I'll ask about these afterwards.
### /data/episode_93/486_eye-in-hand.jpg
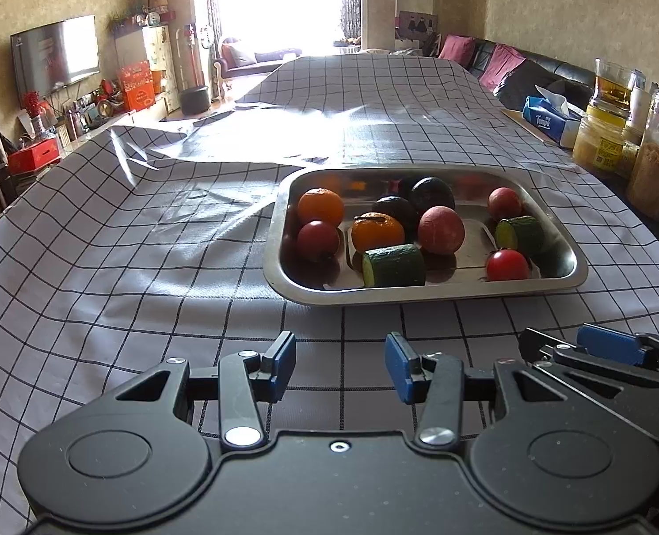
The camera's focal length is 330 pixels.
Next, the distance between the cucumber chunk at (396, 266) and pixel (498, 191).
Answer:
0.16 metres
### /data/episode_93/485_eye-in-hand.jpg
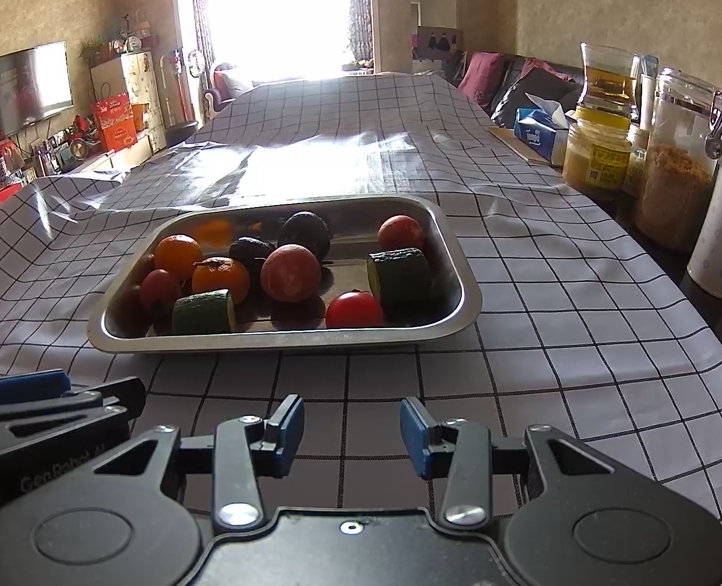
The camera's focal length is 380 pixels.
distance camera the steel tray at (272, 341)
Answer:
0.19 metres
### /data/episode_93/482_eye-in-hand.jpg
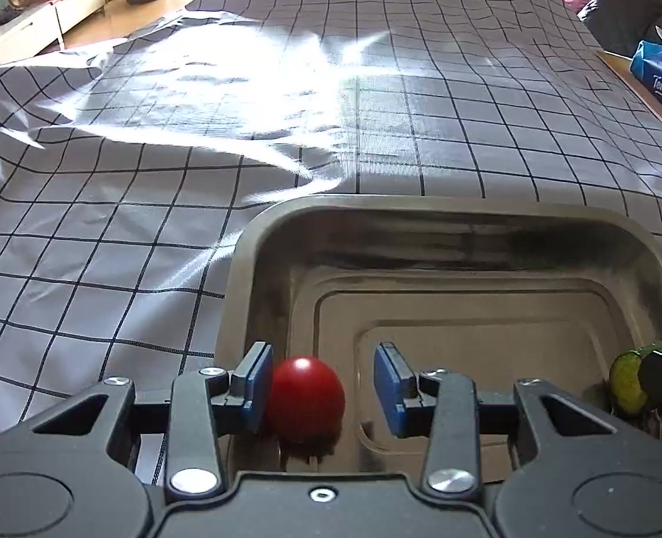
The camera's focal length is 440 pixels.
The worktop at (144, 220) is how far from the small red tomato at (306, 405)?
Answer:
0.17 metres
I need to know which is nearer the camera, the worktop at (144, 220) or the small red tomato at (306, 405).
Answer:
the small red tomato
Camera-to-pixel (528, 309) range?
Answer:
0.22 metres
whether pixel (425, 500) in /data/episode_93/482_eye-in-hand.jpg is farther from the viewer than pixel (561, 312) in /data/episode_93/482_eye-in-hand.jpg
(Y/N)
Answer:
N
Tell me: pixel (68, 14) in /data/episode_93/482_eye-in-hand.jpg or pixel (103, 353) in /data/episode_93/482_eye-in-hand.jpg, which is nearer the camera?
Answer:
pixel (103, 353) in /data/episode_93/482_eye-in-hand.jpg
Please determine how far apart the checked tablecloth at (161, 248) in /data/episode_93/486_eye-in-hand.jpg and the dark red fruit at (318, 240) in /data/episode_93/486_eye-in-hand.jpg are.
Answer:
0.16 metres
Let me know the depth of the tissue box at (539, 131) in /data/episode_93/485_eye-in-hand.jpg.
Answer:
0.52 metres
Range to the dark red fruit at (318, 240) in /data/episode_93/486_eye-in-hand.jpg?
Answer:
0.25 metres
